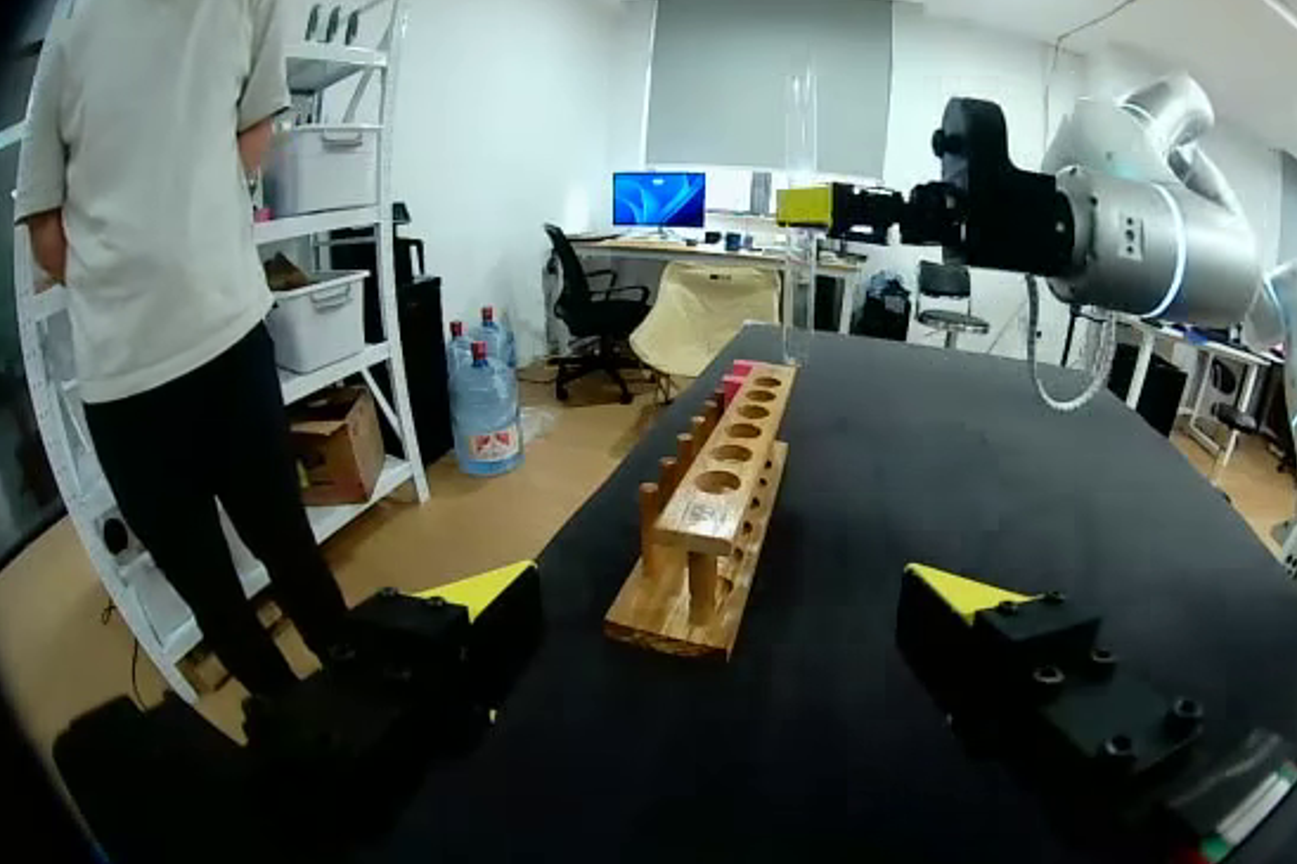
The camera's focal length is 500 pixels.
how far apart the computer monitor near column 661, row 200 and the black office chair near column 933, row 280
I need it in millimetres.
~1624 mm.
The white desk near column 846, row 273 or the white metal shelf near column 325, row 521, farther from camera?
The white desk.
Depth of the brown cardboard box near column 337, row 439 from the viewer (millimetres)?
~1083 mm.
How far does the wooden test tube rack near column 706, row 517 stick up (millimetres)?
~86 mm.
